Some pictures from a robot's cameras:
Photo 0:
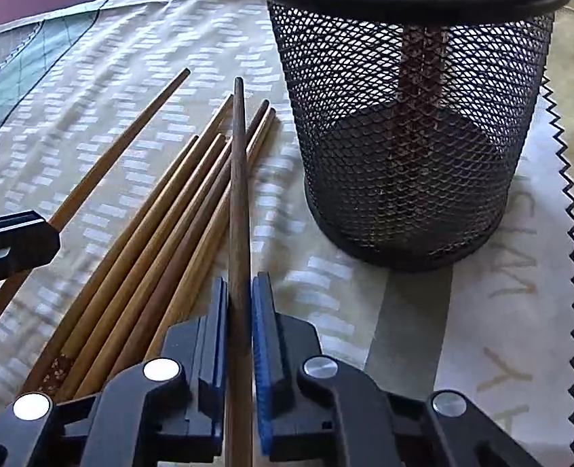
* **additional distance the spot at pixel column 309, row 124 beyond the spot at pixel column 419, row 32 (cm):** 4.6
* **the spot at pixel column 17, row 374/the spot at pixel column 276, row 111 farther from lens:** spot at pixel column 276, row 111
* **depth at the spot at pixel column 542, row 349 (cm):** 11.4
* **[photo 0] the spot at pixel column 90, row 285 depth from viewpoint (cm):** 15.4
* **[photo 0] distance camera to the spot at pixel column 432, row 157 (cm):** 10.0
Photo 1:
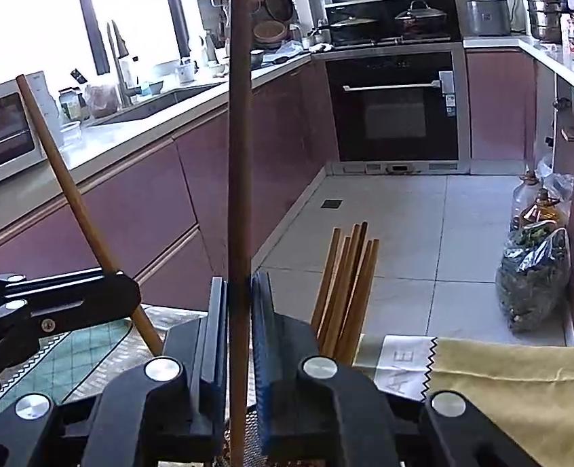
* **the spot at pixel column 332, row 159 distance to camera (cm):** 262.0
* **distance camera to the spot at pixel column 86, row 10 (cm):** 160.1
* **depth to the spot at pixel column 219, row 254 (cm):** 156.0
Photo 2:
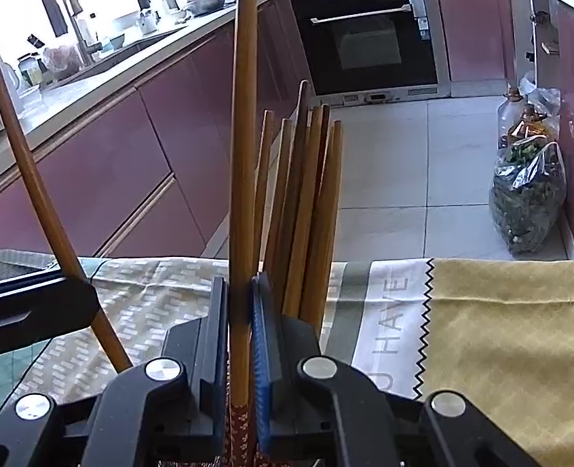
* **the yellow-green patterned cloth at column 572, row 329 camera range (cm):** 24.8
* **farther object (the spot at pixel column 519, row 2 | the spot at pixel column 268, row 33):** spot at pixel column 268, row 33
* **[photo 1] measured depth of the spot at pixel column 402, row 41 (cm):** 217.4
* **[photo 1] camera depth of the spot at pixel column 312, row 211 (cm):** 232.1
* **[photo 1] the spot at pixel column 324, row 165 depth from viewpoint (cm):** 266.0
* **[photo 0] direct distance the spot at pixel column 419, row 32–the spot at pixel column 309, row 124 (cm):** 5.1
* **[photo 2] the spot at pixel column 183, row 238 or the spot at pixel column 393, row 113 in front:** spot at pixel column 183, row 238
